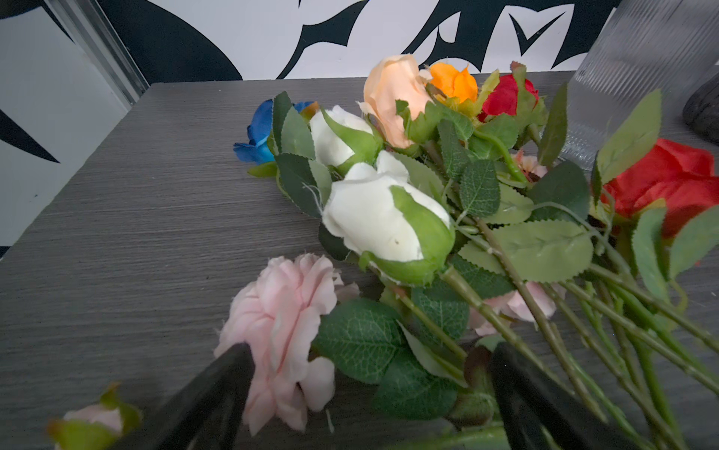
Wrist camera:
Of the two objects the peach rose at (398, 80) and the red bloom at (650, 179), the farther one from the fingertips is the red bloom.
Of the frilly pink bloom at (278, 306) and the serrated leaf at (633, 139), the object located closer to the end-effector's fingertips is the frilly pink bloom.
